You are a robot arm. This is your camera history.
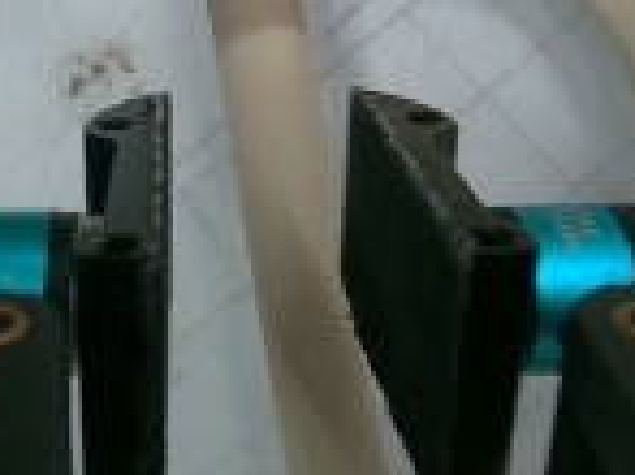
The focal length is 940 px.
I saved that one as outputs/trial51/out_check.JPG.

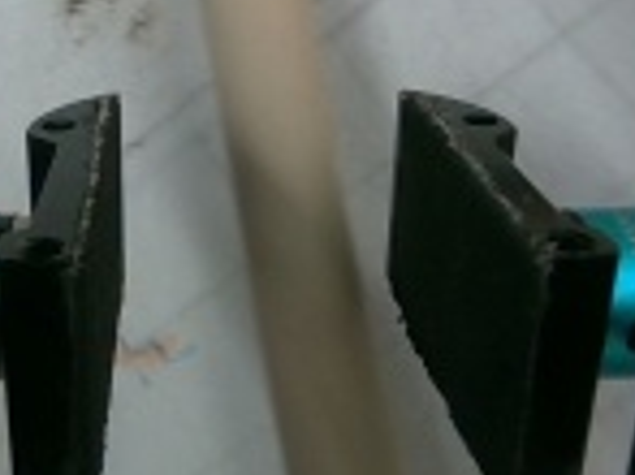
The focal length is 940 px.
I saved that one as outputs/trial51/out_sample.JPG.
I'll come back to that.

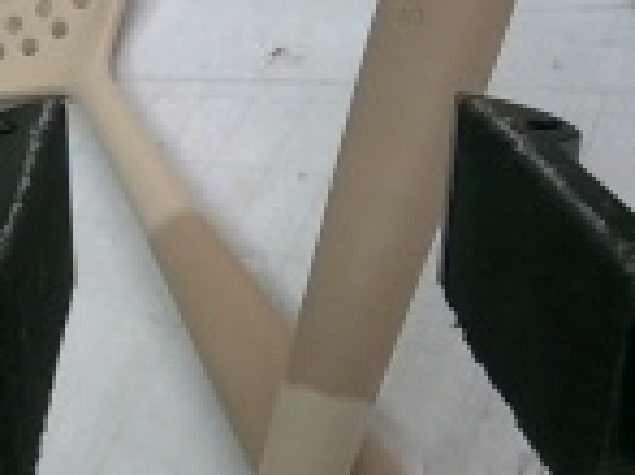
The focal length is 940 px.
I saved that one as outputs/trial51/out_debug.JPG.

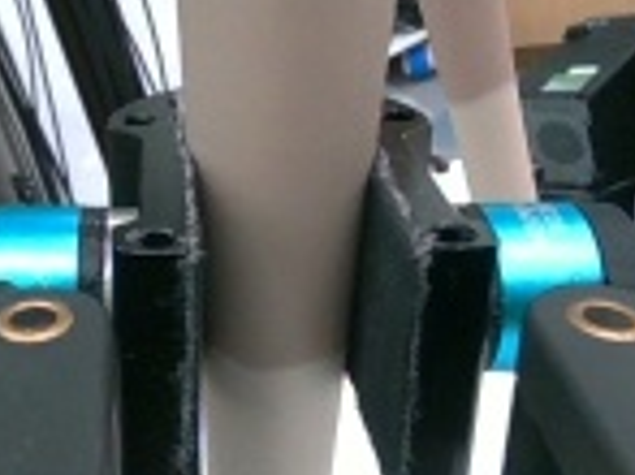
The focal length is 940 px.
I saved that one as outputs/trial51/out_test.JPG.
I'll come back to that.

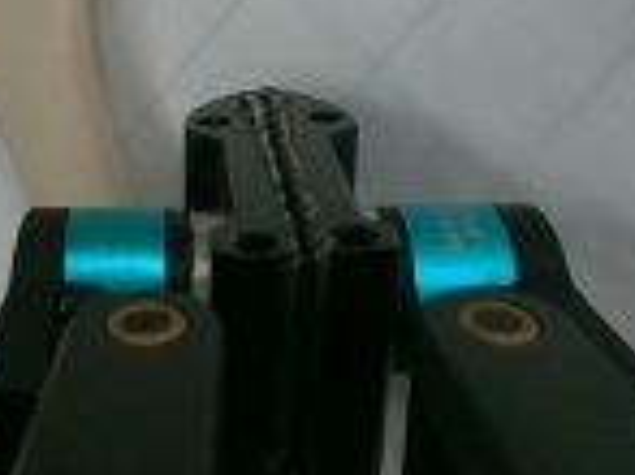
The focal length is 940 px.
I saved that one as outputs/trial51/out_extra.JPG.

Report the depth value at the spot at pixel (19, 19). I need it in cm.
Approximately 12.0 cm

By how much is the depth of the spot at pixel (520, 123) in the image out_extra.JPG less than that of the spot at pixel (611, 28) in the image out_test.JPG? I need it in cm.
177.0 cm

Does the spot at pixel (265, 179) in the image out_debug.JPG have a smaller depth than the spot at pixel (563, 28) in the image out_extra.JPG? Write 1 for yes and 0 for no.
0

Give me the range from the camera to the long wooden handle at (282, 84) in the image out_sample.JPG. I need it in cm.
Approximately 10.9 cm

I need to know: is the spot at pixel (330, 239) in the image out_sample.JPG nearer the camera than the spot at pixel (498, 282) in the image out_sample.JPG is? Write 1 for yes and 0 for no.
0

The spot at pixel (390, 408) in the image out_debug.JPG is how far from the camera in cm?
Approximately 19.2 cm

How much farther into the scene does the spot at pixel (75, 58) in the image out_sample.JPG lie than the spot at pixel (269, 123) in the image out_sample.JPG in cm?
Approximately 4.2 cm

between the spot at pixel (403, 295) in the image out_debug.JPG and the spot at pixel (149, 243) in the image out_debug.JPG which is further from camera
The spot at pixel (149, 243) in the image out_debug.JPG

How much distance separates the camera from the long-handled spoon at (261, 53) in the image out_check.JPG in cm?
Approximately 13.8 cm

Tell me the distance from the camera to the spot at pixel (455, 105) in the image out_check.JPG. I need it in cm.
Approximately 14.9 cm

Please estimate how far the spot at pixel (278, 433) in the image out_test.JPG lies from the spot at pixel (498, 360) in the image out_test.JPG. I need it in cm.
Approximately 2.9 cm

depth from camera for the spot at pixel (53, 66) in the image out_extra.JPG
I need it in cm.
Approximately 12.1 cm

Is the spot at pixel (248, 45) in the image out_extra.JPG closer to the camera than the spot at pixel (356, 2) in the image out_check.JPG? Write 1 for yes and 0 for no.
1

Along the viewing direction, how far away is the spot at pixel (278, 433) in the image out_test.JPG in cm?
Approximately 10.4 cm

